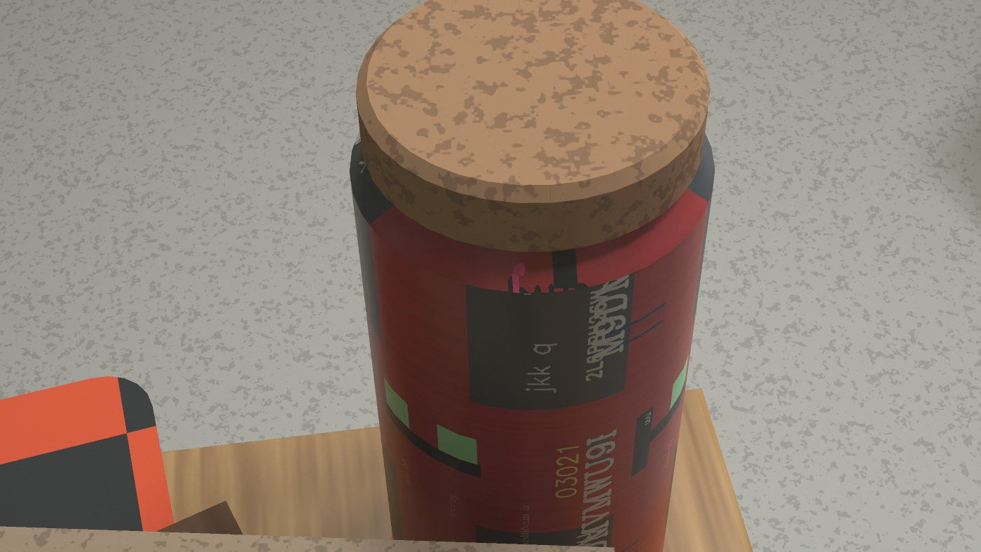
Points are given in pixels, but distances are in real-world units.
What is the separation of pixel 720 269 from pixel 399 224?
1.227 m

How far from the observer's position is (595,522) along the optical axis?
0.285 m

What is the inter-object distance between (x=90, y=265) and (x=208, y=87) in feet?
1.007

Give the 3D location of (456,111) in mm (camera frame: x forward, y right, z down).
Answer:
(233, -6, -28)

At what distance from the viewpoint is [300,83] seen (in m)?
1.662

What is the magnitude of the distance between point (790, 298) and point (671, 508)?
42.89 inches

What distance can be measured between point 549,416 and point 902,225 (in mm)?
1299

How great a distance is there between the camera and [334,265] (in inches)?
57.15

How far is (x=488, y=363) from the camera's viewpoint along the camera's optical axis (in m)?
0.246

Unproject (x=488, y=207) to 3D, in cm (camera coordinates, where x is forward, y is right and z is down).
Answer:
(22.2, 0.0, -1.1)

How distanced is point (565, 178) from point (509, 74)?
0.028 metres

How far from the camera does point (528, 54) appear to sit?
0.797 ft

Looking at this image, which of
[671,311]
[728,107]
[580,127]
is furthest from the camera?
[728,107]

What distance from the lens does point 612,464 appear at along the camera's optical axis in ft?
0.895

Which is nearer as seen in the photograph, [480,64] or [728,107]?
[480,64]

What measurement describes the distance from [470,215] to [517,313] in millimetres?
21

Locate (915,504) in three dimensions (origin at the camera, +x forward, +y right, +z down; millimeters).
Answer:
(1236, 378, 203)

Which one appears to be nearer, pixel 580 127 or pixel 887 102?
pixel 580 127

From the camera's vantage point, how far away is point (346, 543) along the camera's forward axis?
0.257 metres

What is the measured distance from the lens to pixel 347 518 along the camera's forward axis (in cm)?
35.1

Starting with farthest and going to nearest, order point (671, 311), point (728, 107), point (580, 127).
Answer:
point (728, 107) → point (671, 311) → point (580, 127)

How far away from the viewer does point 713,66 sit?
5.488ft

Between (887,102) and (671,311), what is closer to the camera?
(671,311)
